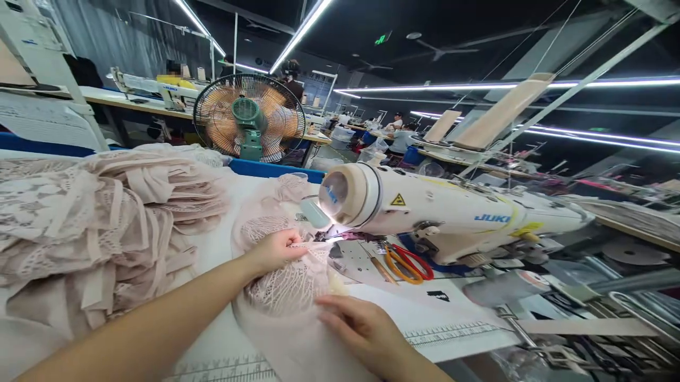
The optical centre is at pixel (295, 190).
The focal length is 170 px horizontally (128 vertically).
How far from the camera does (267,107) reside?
2.584 ft

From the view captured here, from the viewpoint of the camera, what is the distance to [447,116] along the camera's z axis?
46.0 cm

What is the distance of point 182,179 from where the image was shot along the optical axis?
0.308 m

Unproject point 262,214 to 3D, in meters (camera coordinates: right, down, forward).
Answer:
(-0.078, 0.076, 0.399)

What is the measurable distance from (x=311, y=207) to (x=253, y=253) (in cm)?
11.8

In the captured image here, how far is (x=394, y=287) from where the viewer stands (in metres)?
0.307

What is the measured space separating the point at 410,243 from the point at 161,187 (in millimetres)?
579

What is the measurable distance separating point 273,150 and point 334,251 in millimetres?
714

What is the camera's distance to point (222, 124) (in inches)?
30.00

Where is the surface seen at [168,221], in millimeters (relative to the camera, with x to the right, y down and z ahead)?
(-200, 64, 262)

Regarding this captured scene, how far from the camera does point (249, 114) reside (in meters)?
0.600

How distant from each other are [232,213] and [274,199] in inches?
4.43

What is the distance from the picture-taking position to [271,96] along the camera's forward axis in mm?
792

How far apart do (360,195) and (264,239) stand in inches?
6.63

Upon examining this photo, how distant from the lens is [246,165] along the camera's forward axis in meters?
0.704

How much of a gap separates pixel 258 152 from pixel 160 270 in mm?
614

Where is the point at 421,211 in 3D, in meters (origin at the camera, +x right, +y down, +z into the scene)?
(0.155, 0.035, 0.205)

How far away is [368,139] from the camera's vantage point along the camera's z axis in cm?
417.0
